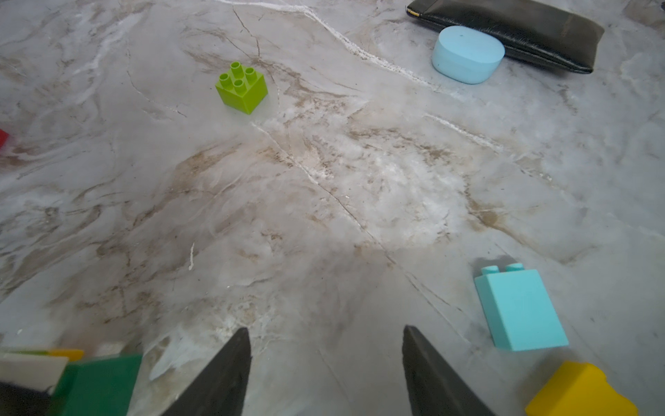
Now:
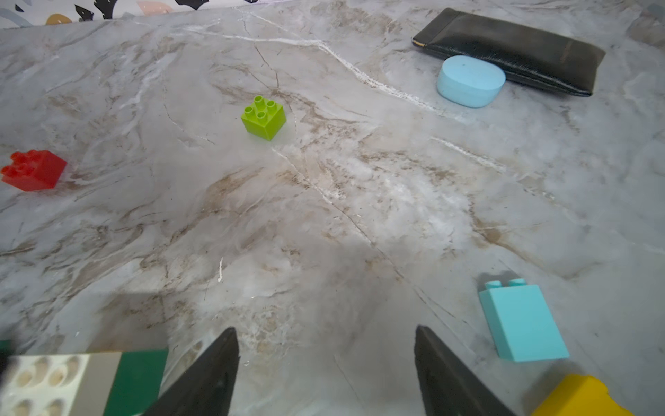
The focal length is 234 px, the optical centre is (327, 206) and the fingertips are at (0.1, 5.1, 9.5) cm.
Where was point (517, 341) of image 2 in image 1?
[515, 329]
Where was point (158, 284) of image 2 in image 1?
[118, 273]
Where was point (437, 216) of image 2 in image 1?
[431, 197]
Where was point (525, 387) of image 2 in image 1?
[521, 376]
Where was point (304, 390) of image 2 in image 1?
[286, 388]
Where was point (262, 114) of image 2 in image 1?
[240, 83]
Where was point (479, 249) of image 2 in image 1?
[475, 232]
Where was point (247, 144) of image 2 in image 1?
[223, 117]
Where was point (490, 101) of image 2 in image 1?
[487, 77]
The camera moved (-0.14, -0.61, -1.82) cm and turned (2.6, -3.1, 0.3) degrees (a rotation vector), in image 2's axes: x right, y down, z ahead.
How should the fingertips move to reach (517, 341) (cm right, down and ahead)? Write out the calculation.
In image 1: (515, 329)
Lens distortion: small
With the camera's turn undone = (515, 329) rotated by (-2.6, 3.1, -0.3) degrees = (543, 348)
Parallax in x = 543 - 517 = 26 px
Pixels from centre = 543 - 327 = 216 px
Depth = (focal length * move right - pixels from centre * move ahead) / parallax = (234 * (-0.14) - 216 * (-1.82)) / 26 = (-32.76 - (-393.12)) / 26 = 360.36 / 26 = 13.9 cm
Right of the camera ~ 11.3 cm
Down from the camera ~ 7.6 cm
Offset = (right, down, depth) - fingertips = (11.3, 7.6, 13.9) - (0.1, 5.1, 9.5) = (11.2, 2.5, 4.4) cm
Between the fingers? no
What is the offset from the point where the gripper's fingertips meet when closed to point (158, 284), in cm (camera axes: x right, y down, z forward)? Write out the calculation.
In image 1: (118, 273)
Lens distortion: small
With the camera's turn undone = (118, 273) rotated by (-2.6, 3.1, -0.3) degrees = (137, 282)
Parallax in x = 137 - 158 = -21 px
Pixels from centre = 137 - 327 = -190 px
Depth = (focal length * move right - pixels from centre * move ahead) / parallax = (234 * (-0.14) - (-190) * (-1.82)) / (-21) = (-32.76 - 345.8) / (-21) = -378.56 / (-21) = 18.0 cm
Right of the camera ~ -13.0 cm
Down from the camera ~ 5.6 cm
Offset = (right, down, depth) - fingertips = (-13.0, 5.6, 18.0) - (0.1, 5.1, 9.5) = (-13.1, 0.5, 8.5) cm
Between the fingers? no
